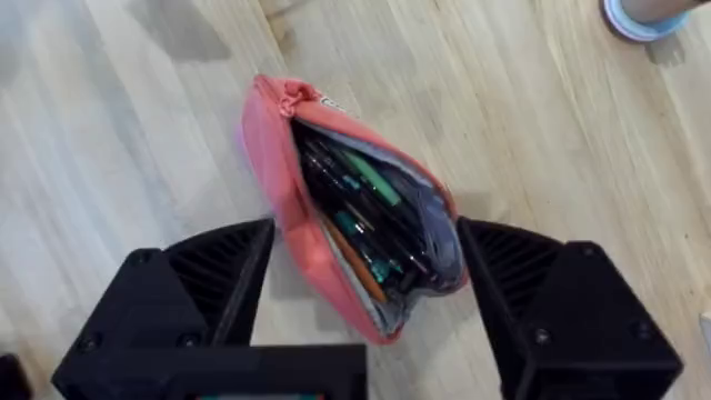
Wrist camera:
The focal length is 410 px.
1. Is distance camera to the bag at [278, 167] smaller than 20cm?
No.
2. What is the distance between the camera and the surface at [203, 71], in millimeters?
Somewhere near 356mm.
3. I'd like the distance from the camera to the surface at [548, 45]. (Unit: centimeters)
It's roughly 37.1cm from the lens.
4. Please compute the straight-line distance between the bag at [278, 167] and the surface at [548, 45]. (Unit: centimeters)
I get 27.3cm.
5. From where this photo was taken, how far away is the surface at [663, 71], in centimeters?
It's roughly 37.8cm from the lens.
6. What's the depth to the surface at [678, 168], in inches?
Maybe 15.0in.
